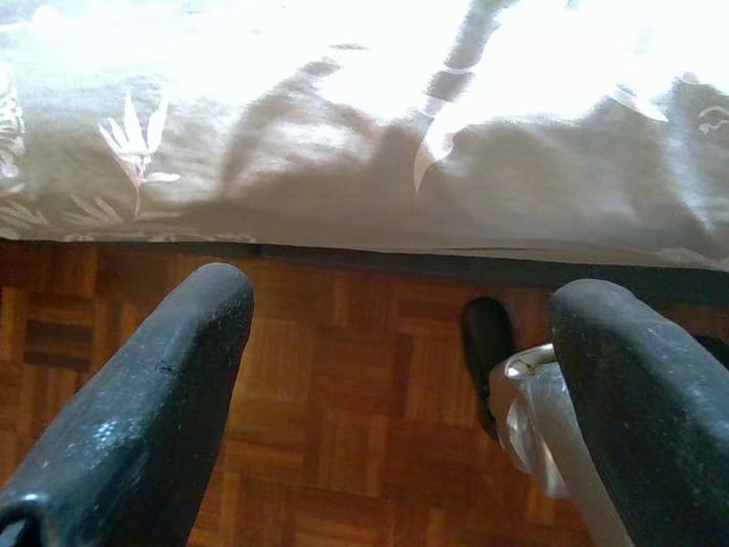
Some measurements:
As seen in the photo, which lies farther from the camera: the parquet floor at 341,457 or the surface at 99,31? The parquet floor at 341,457
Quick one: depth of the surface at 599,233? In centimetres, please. 27.2 centimetres
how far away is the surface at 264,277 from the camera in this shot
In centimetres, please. 75.8 centimetres
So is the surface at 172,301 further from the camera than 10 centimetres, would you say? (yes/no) No
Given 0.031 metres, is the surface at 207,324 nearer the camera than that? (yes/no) No
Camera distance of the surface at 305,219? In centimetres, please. 30.3 centimetres
